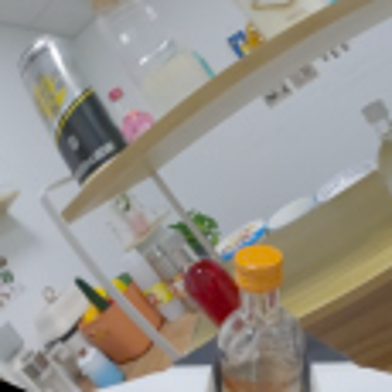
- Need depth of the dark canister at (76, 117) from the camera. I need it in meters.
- ~0.217 metres.
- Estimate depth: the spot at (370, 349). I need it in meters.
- ~0.278 metres.
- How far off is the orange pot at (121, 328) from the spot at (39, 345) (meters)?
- ~0.395 metres.
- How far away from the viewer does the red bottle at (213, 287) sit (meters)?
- ~0.230 metres.
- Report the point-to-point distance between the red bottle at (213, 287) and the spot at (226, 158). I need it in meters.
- ~1.874 metres.
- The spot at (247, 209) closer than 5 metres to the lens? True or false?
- True.
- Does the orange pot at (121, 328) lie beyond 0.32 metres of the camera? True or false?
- True.
